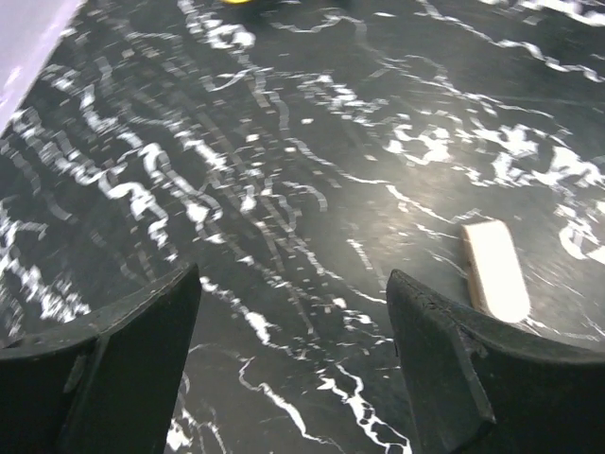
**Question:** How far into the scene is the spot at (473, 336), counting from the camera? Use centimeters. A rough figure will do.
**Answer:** The depth is 8 cm.

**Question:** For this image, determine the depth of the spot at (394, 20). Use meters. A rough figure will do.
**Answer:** 0.29 m or so.

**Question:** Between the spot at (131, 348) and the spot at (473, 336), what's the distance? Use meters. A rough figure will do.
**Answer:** My estimate is 0.08 m.

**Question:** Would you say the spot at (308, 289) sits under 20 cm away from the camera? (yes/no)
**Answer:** No.

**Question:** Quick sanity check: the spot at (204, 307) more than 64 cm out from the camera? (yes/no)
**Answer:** No.

